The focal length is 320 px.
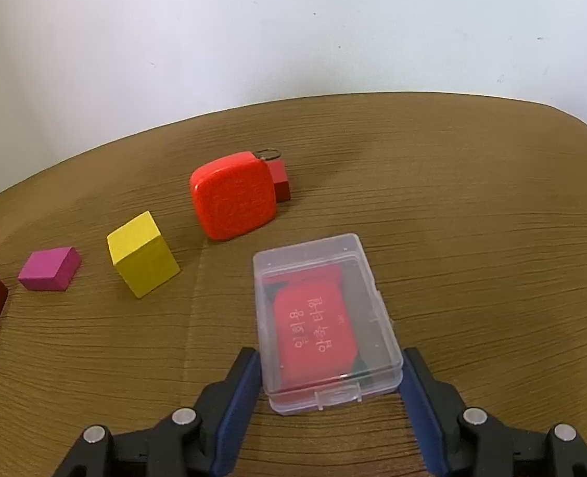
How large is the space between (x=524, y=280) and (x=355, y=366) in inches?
4.44

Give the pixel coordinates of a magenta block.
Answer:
(51, 268)

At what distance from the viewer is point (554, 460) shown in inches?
1.66

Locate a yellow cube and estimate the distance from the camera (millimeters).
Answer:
(142, 253), 165 millimeters

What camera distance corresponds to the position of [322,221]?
0.196 metres

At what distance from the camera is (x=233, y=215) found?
19.5cm

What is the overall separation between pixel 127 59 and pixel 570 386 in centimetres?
51.4

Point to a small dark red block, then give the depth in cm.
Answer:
(282, 182), 20.7 cm

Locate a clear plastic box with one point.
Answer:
(323,321)

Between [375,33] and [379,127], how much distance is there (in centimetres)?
15.3

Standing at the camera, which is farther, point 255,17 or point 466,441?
point 255,17

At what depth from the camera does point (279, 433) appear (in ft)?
0.362

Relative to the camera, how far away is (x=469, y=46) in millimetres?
320

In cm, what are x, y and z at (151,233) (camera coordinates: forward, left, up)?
(17.0, 8.0, 0.4)

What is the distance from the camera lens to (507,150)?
9.14 inches

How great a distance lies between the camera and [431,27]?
0.311m

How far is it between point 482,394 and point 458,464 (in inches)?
2.55

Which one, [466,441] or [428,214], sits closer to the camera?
[466,441]

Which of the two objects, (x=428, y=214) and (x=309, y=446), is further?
(x=428, y=214)

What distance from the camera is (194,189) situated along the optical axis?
18.0cm

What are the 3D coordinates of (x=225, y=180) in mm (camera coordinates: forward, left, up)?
(184, 40, 34)

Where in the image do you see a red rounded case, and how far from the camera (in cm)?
[235,201], 19.2 cm
